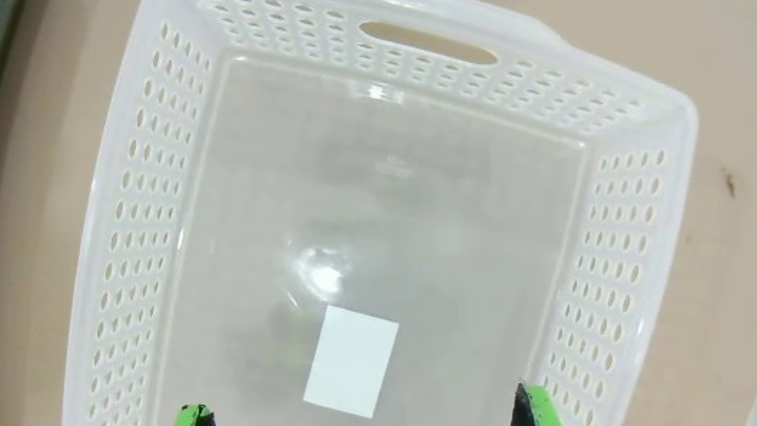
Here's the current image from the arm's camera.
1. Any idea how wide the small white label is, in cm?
3.6cm
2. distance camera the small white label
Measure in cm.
25.3cm
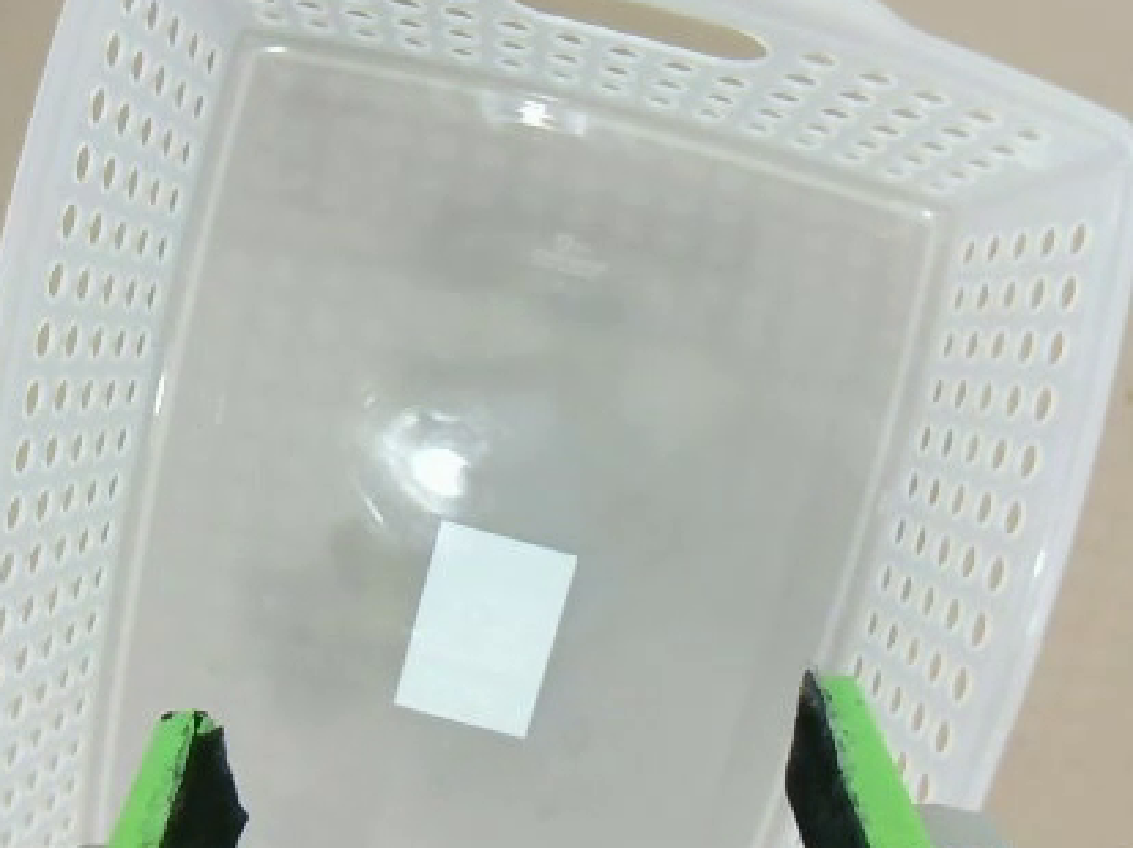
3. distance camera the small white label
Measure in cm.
25.3cm
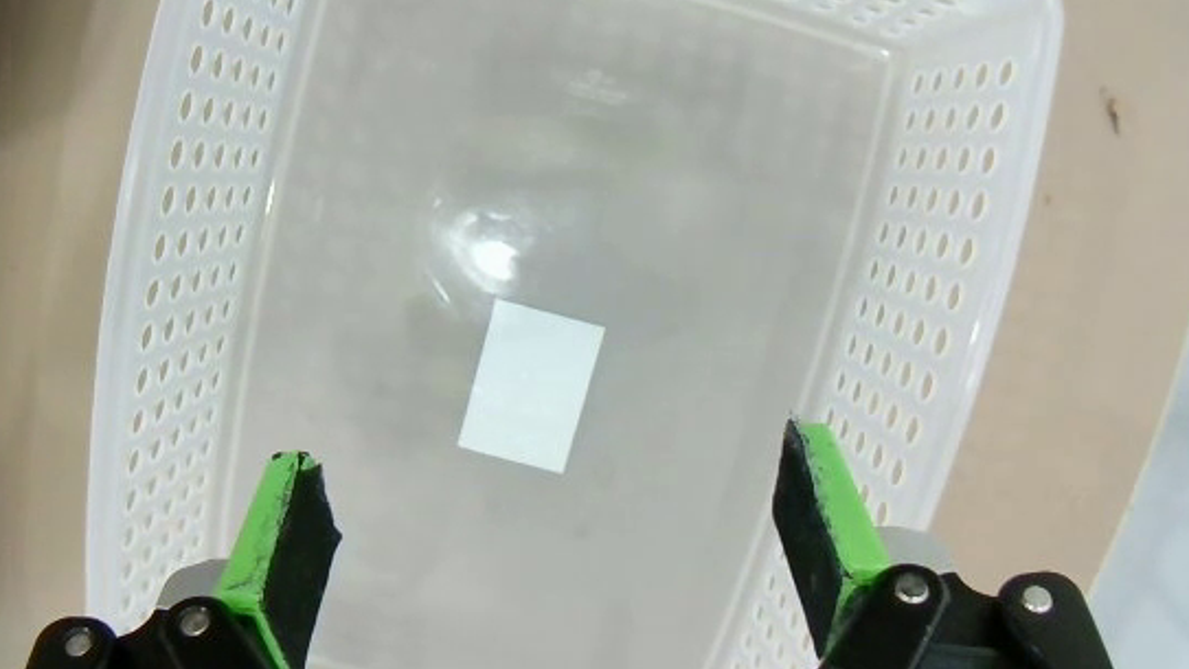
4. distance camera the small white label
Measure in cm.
25.3cm
